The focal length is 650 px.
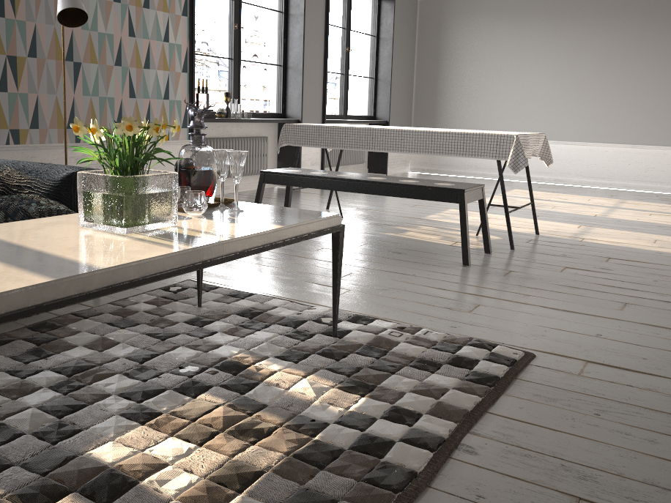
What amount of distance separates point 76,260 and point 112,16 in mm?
3966

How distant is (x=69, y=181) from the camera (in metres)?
2.94

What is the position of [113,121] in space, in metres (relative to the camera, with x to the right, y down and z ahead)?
(-1.77, -1.04, 5.09)

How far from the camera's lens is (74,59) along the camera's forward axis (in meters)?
4.70

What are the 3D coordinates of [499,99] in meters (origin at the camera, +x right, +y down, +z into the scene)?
(2.38, -2.21, 9.31)

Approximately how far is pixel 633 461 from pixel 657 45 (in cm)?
792

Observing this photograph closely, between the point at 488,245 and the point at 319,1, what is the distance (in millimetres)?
4383

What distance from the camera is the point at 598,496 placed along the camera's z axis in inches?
62.7

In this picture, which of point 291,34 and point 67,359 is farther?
point 291,34

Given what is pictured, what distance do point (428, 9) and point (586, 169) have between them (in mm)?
3334

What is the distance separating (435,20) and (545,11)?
5.30 feet

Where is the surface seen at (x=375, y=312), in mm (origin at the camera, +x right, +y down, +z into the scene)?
(180, 272, 2945)

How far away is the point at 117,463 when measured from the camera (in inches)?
63.8

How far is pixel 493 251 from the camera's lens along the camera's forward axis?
437 centimetres

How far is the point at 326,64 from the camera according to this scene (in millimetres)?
7613

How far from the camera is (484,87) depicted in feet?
30.8

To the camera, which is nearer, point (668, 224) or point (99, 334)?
point (99, 334)

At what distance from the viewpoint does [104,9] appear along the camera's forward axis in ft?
15.9

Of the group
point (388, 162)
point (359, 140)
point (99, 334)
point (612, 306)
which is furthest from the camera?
point (388, 162)

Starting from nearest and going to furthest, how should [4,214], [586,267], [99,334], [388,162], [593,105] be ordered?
[99,334] < [4,214] < [586,267] < [593,105] < [388,162]

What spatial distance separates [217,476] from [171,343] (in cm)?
94

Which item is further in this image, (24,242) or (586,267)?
(586,267)

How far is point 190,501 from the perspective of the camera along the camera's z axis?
1478mm
